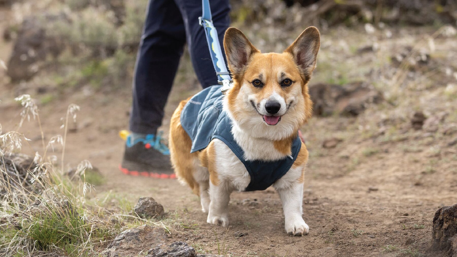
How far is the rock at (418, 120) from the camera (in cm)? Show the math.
Opposite edges: (422, 111), (414, 128)
Physical size: about 21.1 cm
Size in the image = sqrt((422 - 414)^2 + (128 - 111)^2) = 19 px
Focal length: about 420 px
Distance = focal length * physical size / size in the image = 420 * 21.1 / 19 = 466.4 cm
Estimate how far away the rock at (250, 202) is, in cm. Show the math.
Opposite edges: (241, 203), (259, 203)
Physical size: about 14.4 cm
Size in the image = 259 - 241 = 18 px
Distance = focal length * physical size / size in the image = 420 * 14.4 / 18 = 336.0 cm
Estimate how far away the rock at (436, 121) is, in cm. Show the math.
Opposite edges: (441, 111), (426, 131)
Physical size: about 28.0 cm
Size in the image = sqrt((441 - 426)^2 + (131 - 111)^2) = 25 px
Distance = focal length * physical size / size in the image = 420 * 28.0 / 25 = 470.4 cm
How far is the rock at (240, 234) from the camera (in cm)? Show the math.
Opposite edges: (234, 234), (248, 234)
Physical size: about 9.0 cm
Size in the image = 248 - 234 = 14 px
Distance = focal length * physical size / size in the image = 420 * 9.0 / 14 = 270.0 cm
